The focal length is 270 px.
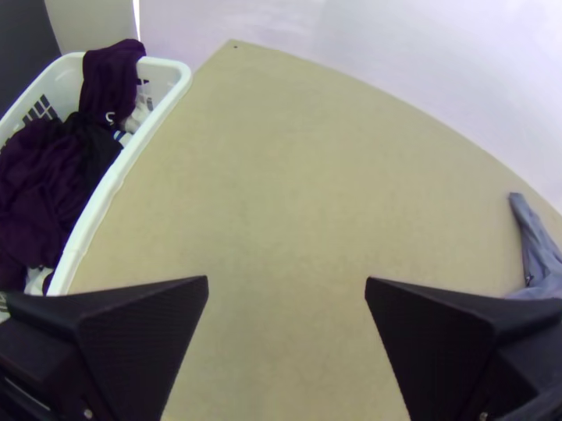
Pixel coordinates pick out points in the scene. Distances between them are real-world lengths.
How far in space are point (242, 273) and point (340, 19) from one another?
526 mm

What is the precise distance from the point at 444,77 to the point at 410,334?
2.011 feet

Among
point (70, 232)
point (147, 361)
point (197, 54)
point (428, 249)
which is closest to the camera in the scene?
point (147, 361)

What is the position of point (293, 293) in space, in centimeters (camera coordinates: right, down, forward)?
(1.3, 8.7, 27.3)

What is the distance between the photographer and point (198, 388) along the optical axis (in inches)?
8.47

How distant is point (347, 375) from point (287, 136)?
0.307 metres

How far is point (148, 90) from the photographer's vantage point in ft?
1.398

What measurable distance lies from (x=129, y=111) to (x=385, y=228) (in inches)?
19.89

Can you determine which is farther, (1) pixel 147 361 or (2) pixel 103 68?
(2) pixel 103 68

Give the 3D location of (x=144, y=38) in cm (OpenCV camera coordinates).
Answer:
(-41.3, -51.8, 61.0)

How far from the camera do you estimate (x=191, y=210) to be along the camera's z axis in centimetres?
29.3

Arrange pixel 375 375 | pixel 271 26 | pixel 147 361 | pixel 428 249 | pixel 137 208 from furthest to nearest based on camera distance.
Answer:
pixel 271 26 → pixel 428 249 → pixel 137 208 → pixel 375 375 → pixel 147 361

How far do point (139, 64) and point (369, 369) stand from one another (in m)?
0.577

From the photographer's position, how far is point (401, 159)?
0.382 metres

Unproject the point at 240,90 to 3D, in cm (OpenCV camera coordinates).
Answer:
(-6.3, -18.7, 38.5)

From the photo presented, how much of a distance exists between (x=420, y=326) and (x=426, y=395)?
0.023 meters

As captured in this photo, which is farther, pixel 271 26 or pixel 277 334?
pixel 271 26

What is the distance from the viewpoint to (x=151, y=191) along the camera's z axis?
294 mm

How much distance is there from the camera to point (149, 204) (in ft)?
0.940

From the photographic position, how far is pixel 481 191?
15.65 inches

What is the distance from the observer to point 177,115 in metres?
0.346

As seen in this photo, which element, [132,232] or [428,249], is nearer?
[132,232]

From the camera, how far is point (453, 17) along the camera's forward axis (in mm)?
343
